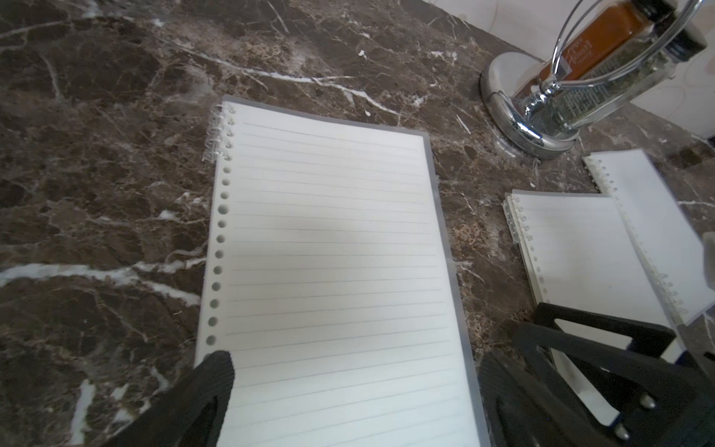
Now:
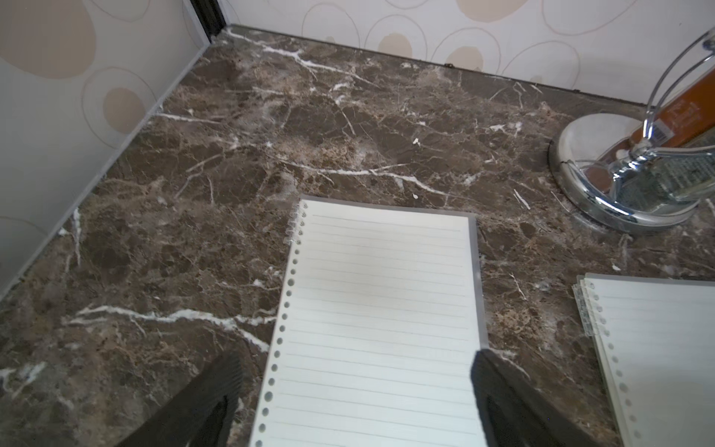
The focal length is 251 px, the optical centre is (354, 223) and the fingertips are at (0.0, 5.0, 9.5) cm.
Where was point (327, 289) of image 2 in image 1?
[277, 215]
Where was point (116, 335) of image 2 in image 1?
out of view
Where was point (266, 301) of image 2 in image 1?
[185, 239]
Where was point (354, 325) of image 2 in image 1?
[317, 253]
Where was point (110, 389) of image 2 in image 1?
out of view
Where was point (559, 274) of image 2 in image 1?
[496, 191]
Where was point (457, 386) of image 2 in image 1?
[433, 300]
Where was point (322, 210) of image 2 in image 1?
[258, 118]
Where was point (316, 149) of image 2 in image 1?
[237, 41]
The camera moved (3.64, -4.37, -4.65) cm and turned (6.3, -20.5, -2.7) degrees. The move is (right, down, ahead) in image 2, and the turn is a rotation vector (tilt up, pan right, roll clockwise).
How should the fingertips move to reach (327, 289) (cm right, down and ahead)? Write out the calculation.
Same point in image 1: (277, 215)
Lens distortion: small, but non-square pixels can throw off triangulation
Depth by eye ~ 23.8 cm
Right of the camera ~ -2.5 cm
Down from the camera ~ 5.9 cm
Offset = (right, down, depth) - fingertips = (-2.5, 5.9, 23.8) - (0.0, 5.0, 9.5) = (-2.5, 0.9, 14.3) cm
Between the fingers? no
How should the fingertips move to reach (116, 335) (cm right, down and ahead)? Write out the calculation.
Same point in image 1: out of view, so can't triangulate
Depth by eye ~ 22.3 cm
Right of the camera ~ -21.3 cm
Down from the camera ~ 9.4 cm
Offset = (right, down, depth) - fingertips = (-21.3, 9.4, 22.3) - (0.0, 5.0, 9.5) = (-21.3, 4.4, 12.8) cm
Between the fingers? no
